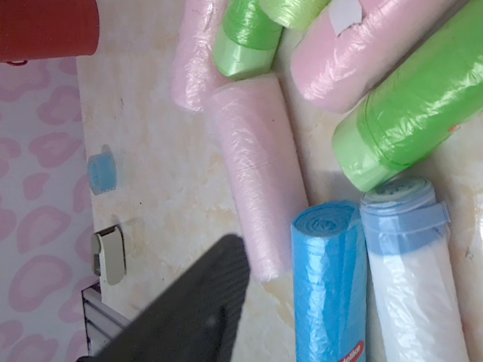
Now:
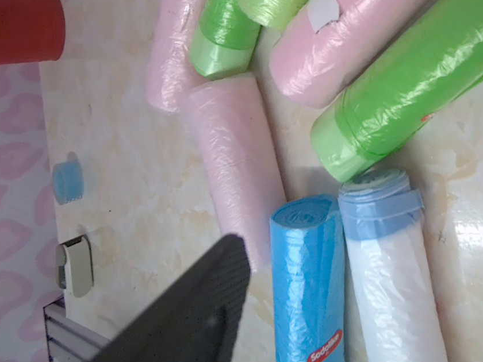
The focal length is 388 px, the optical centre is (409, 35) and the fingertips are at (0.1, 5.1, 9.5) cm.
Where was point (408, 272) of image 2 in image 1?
[432, 290]
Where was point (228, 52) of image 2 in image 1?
[250, 52]
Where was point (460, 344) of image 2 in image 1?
out of view
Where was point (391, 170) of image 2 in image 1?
[415, 180]
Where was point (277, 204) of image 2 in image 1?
[299, 208]
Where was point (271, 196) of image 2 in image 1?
[293, 200]
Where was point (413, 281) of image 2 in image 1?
[438, 300]
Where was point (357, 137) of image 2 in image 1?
[380, 146]
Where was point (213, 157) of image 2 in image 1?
[234, 159]
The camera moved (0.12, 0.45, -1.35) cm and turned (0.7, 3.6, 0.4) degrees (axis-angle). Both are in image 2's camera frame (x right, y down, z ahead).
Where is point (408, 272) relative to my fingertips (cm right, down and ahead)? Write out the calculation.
Same point in image 1: (432, 290)
Lens distortion: small
With the camera's turn undone = (432, 290) rotated by (-0.7, -3.6, -0.4) degrees = (409, 296)
Parallax in y = 296 - 272 = 24 px
Pixels from centre = 296 - 35 = 261 px
Depth = (focal length * move down - pixels from centre * move ahead) / parallax = (388 * 0.45 - 261 * (-1.35)) / 24 = (174.6 - (-352.35)) / 24 = 526.95 / 24 = 22.0 cm
Right of the camera ≈ -0.1 cm
Down from the camera ≈ 12.6 cm
Offset = (right, down, depth) - fingertips = (-0.1, 12.6, 22.0) - (0.1, 5.1, 9.5) = (-0.2, 7.5, 12.5) cm
Would the fingertips close on that exact spot? no
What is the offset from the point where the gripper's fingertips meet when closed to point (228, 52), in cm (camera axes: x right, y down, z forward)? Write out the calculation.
Same point in image 1: (250, 52)
Lens distortion: small
With the camera's turn undone = (250, 52) rotated by (-0.7, -3.6, -0.4) degrees = (221, 59)
Parallax in x = 221 - 228 = -7 px, too small to triangulate
Depth by eye ≈ 29.6 cm
Right of the camera = (x - centre x) * depth / focal length = (228 - 409) * 29.6 / 388 = -13.8 cm
Down from the camera = (y - centre y) * depth / focal length = (52 - 35) * 29.6 / 388 = 1.3 cm
Offset = (right, down, depth) - fingertips = (-13.8, 1.3, 29.6) - (0.1, 5.1, 9.5) = (-13.9, -3.8, 20.1) cm
Would the fingertips close on that exact spot? no
